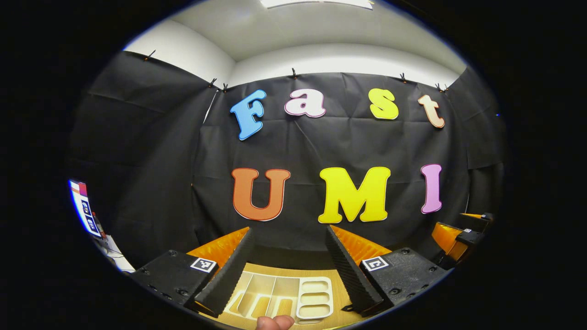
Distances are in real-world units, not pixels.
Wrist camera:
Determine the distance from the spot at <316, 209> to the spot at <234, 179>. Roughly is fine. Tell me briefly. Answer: It's about 41 cm.
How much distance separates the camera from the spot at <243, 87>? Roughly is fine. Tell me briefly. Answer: Roughly 81 cm from the viewpoint.
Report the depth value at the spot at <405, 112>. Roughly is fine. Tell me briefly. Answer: Somewhere near 57 cm.
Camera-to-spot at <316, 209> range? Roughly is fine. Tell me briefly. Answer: The spot at <316, 209> sits about 59 cm away.
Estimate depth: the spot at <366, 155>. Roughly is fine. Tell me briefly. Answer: Maybe 59 cm.
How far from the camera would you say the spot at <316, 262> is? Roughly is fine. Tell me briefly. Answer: Close to 56 cm.
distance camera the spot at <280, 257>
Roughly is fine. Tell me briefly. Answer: I'd estimate 59 cm.
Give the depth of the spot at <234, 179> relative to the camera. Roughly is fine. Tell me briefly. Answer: It's about 66 cm away.
